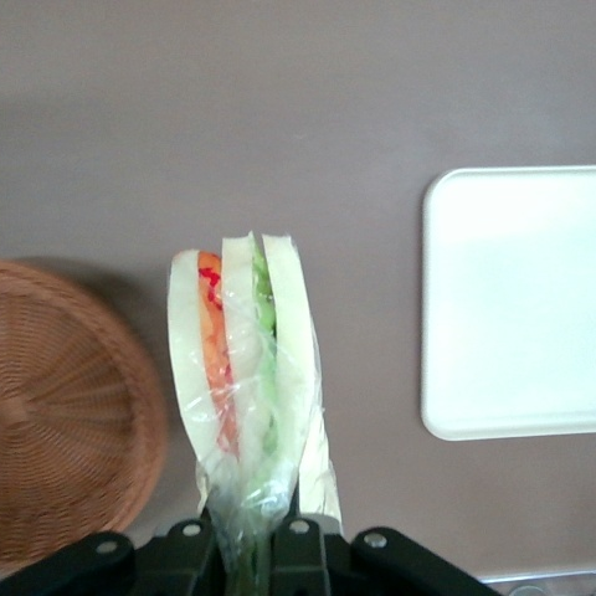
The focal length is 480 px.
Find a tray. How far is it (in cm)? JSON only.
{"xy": [568, 299], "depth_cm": 47.4}
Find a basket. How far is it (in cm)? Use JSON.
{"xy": [27, 409], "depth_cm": 46.0}
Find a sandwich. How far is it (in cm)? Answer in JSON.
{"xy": [247, 371], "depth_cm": 14.8}
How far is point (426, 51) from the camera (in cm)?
42.6
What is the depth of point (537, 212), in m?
0.457
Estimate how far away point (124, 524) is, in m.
0.439
